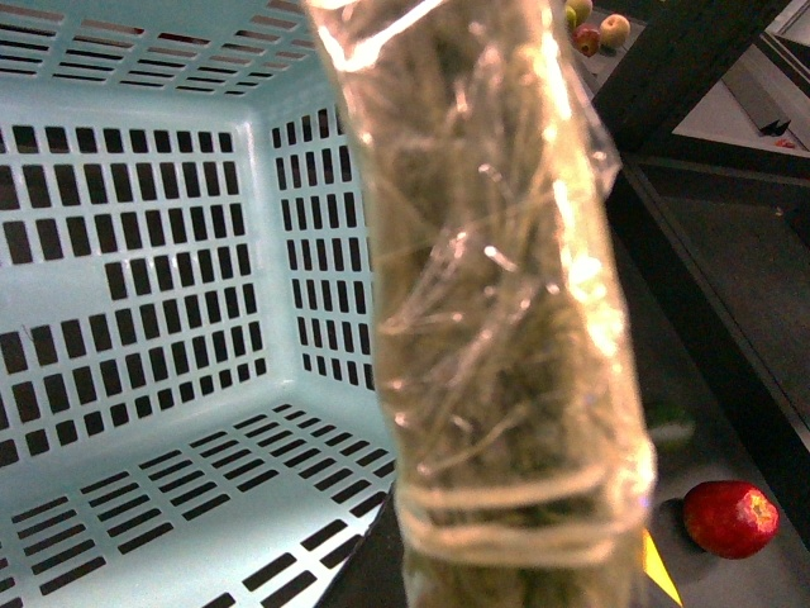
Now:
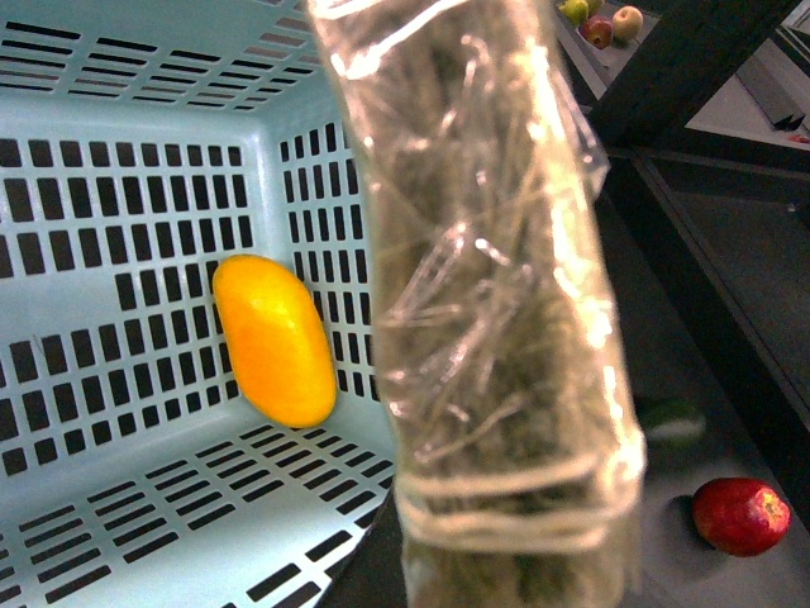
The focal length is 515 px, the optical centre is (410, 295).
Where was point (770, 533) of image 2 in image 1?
[759, 535]
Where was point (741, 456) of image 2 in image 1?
[730, 459]
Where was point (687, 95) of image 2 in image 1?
[674, 102]
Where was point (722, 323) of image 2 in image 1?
[710, 327]
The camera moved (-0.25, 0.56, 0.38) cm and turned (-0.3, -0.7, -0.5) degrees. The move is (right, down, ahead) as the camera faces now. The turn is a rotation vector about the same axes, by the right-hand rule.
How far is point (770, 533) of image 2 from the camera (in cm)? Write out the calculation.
Same point in image 1: (759, 535)
Lens distortion: small
Without the rotation = (759, 535) rotated by (0.3, 0.7, 0.5) degrees = (765, 537)
Parallax in x = 765 - 770 = -5 px, too small to triangulate
Depth ≈ 52.2 cm
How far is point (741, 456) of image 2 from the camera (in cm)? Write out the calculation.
Same point in image 1: (730, 459)
Lens distortion: small
Without the rotation = (730, 459) rotated by (0.3, 0.7, 0.5) degrees = (737, 460)
Parallax in x = 737 - 741 = -4 px, too small to triangulate
Depth ≈ 67.1 cm
